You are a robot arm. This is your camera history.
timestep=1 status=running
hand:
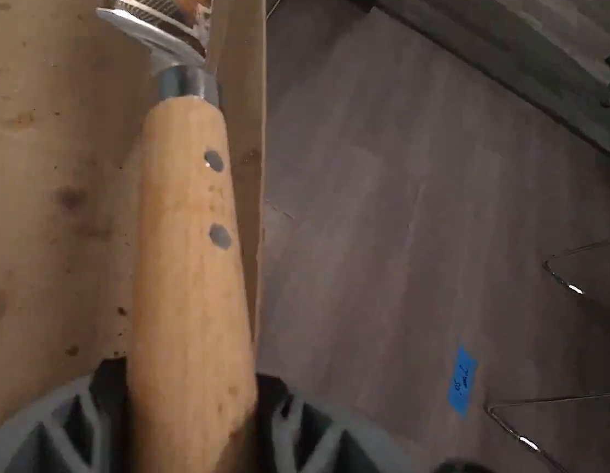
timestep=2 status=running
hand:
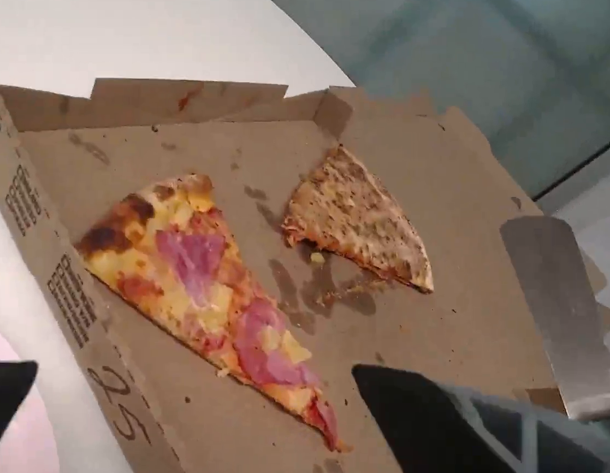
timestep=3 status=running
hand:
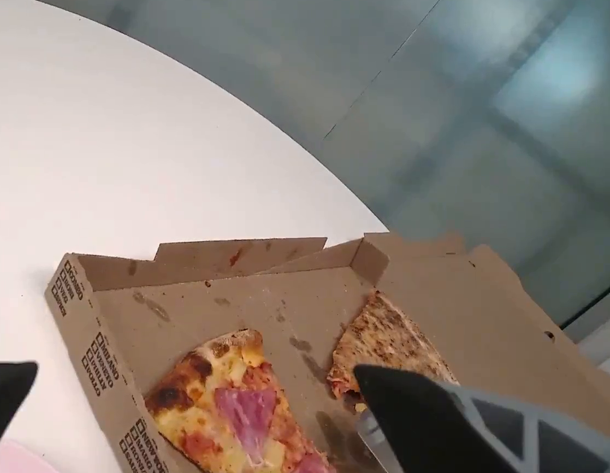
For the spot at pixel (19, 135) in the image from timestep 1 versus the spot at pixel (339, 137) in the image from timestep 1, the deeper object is the spot at pixel (339, 137) in the image from timestep 1.
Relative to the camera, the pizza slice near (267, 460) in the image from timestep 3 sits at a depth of 34.8 centimetres.
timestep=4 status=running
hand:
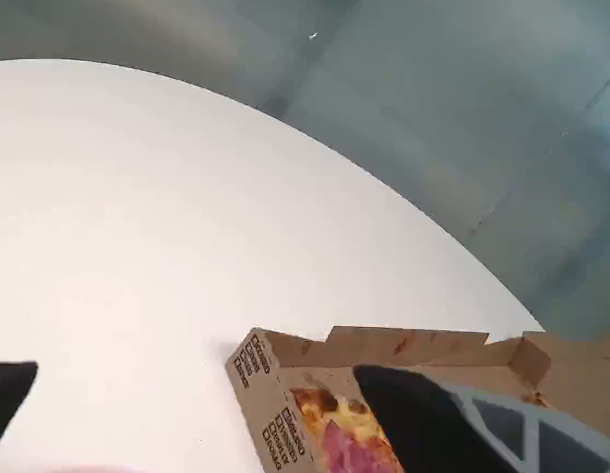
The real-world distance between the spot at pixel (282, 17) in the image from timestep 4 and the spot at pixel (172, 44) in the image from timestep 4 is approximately 18.7 centimetres.
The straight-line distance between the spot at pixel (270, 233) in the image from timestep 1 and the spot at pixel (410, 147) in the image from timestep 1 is 58.5 centimetres.
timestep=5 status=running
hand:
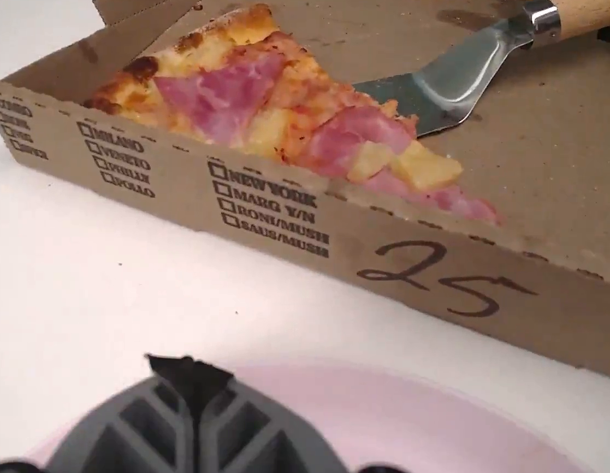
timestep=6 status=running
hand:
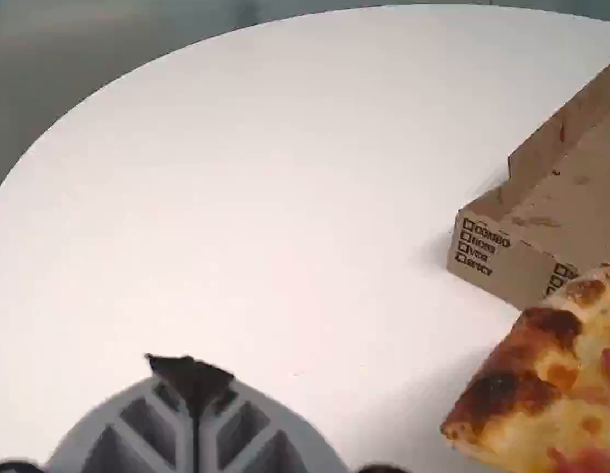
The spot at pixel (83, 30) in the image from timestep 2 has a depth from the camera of 42.8 centimetres.
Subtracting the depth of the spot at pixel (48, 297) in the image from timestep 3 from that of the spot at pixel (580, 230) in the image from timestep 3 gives 126.6 centimetres.
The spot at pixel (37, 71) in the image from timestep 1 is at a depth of 20.8 centimetres.
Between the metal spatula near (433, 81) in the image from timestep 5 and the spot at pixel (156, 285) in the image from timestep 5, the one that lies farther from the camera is the metal spatula near (433, 81) in the image from timestep 5.
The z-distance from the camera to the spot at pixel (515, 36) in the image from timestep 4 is 90.6 centimetres.
